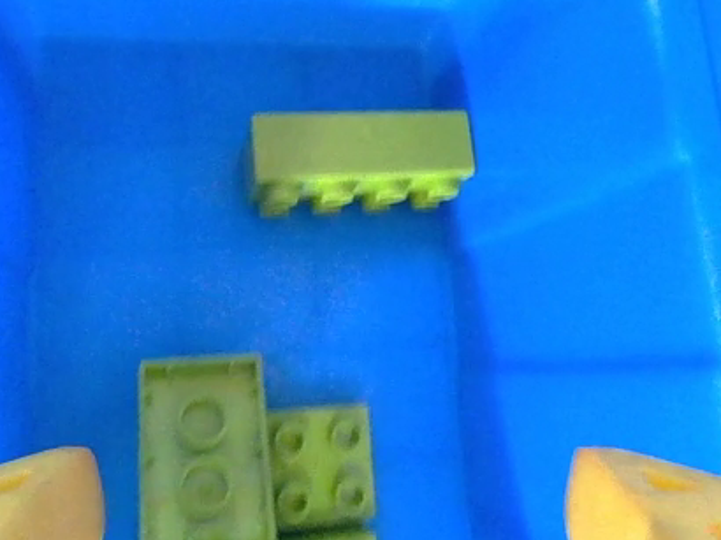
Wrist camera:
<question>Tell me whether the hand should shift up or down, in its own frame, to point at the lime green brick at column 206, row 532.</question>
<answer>Move the gripper down.</answer>
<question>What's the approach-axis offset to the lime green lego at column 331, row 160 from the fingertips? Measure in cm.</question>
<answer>Estimated 11.3cm.</answer>
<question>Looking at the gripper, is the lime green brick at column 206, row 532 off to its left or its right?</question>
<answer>Left.</answer>
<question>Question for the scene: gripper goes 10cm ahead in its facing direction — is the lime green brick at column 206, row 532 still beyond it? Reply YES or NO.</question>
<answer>NO</answer>
